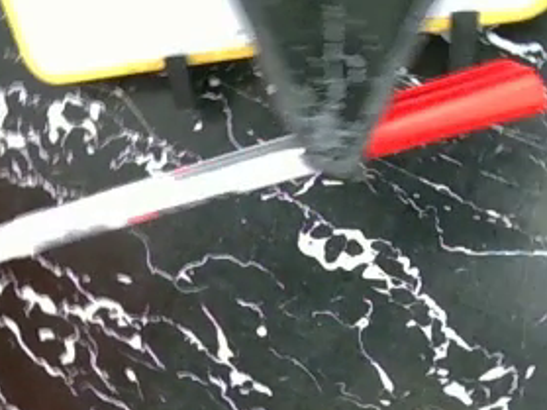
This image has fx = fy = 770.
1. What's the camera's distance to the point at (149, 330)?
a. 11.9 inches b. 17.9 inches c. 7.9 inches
b.
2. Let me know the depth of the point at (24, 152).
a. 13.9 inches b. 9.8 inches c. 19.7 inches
c.
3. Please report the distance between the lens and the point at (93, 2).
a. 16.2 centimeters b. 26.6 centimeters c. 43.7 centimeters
c.
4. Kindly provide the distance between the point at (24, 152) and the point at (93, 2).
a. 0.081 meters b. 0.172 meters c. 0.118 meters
c.
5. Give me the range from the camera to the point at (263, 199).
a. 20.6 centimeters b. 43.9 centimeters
b.
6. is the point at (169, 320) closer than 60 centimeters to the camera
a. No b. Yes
b.
